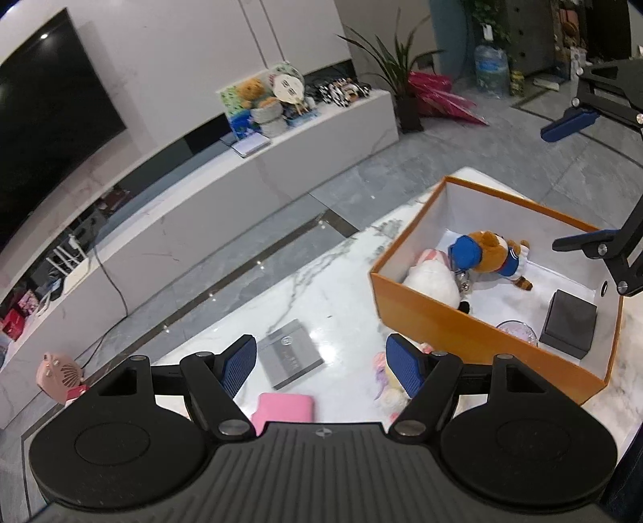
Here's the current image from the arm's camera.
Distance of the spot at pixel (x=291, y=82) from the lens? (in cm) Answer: 113.2
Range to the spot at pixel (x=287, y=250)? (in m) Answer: 1.184
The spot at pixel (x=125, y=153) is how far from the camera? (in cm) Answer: 105.9
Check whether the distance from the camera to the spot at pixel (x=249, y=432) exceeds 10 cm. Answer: No
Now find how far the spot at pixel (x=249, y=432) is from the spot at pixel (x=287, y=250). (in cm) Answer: 113.7
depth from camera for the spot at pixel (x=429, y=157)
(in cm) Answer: 130.7
